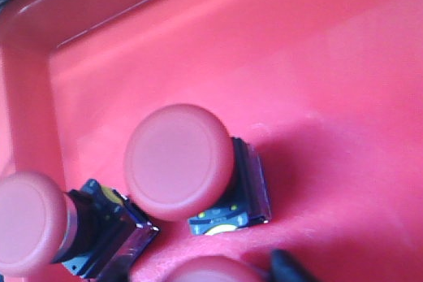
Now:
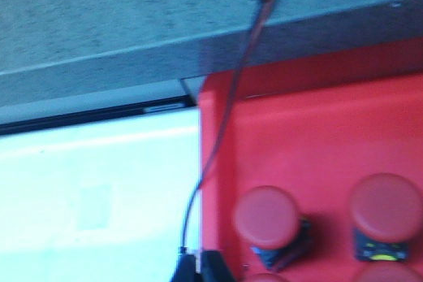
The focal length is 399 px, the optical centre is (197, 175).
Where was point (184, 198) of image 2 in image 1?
hidden
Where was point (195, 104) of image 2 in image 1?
hidden
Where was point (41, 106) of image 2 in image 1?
out of view
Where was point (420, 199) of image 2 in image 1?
[224, 135]
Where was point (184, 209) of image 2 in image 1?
hidden
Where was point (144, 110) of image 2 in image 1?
out of view
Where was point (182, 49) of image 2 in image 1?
out of view
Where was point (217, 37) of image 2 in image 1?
out of view
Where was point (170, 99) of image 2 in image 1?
out of view
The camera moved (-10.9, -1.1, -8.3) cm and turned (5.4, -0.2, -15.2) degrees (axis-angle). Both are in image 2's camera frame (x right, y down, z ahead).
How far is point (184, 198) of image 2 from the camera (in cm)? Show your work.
In image 1: hidden, so can't triangulate
Depth by eye ≈ 33.6 cm
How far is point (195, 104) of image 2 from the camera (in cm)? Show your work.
In image 1: hidden, so can't triangulate
Depth by eye ≈ 37.7 cm
